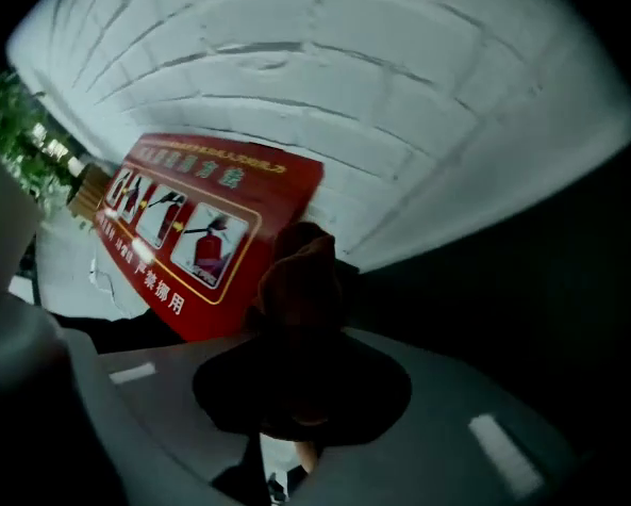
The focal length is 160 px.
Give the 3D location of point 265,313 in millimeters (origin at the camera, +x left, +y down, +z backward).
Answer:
(33, 41, -101)

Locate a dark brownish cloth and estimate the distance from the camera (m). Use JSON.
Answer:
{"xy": [298, 268], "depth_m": 0.105}

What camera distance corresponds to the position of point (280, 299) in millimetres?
102

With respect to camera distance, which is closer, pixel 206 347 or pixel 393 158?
pixel 206 347

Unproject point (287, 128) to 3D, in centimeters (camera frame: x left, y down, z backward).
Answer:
(3.1, -14.5, -15.8)

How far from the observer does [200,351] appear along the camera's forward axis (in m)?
0.066

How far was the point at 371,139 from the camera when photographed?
139mm

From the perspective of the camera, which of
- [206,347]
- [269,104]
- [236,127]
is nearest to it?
[206,347]

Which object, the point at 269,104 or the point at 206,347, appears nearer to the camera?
the point at 206,347

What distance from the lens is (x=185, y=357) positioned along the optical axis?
0.192 ft

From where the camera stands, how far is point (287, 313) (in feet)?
0.329

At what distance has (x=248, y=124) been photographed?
0.163 m

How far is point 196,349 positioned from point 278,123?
0.222m

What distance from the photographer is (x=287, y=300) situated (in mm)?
102

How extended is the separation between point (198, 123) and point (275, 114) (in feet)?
0.486

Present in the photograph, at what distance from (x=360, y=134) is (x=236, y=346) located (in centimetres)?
20.4

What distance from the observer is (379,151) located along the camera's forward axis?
15.0cm

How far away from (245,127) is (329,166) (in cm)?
12.5
